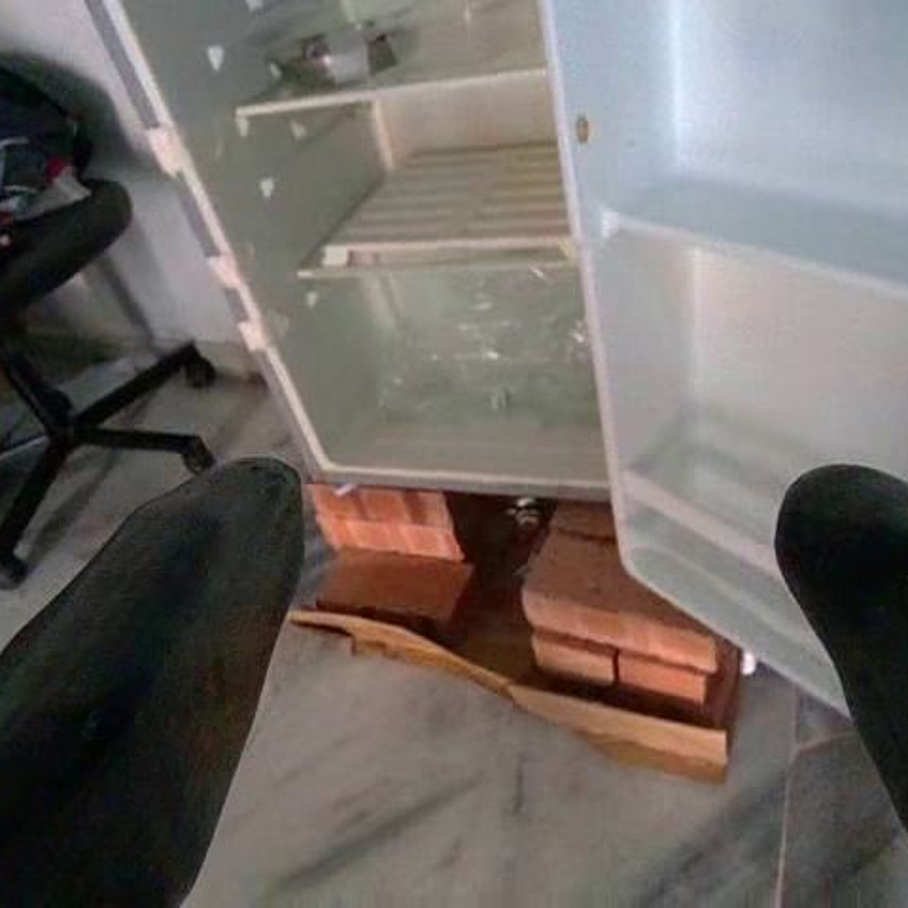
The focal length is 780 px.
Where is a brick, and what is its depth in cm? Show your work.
Position in the image: (566, 657)
Edges: (533, 649), (616, 669)
Span in pixels = √((616 - 533)² + (669 - 649)²) = 85 px
True span ≈ 9.1 cm
Depth = focal length · true span / span in pixels = 780 · 9.1 / 85 = 83.5 cm
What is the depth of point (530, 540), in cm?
103.8
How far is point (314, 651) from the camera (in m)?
1.008
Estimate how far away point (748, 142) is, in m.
0.429
